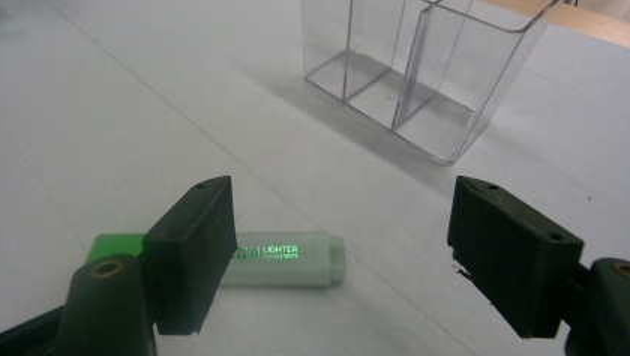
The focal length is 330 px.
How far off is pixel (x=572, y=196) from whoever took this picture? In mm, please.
approximately 190 millimetres
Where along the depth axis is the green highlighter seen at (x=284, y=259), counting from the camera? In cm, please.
approximately 15.0 centimetres
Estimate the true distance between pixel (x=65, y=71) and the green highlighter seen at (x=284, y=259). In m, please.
approximately 0.253 metres
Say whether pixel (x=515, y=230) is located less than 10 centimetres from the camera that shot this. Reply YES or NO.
YES
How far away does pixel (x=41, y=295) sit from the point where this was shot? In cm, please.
approximately 15.5 centimetres
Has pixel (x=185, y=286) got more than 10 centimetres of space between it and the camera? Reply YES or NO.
NO
